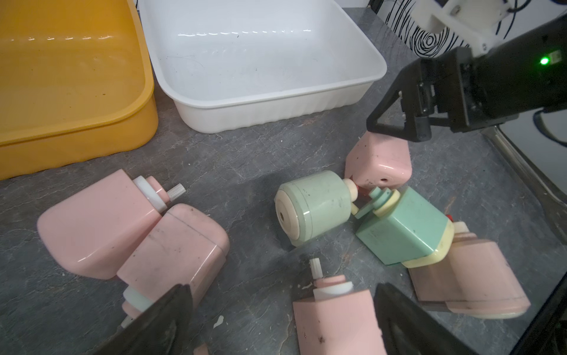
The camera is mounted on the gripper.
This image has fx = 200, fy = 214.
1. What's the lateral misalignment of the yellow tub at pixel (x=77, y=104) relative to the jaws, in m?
left 0.272 m
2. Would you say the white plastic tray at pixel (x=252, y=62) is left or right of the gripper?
left
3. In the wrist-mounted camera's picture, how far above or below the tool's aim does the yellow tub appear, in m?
up 0.052 m
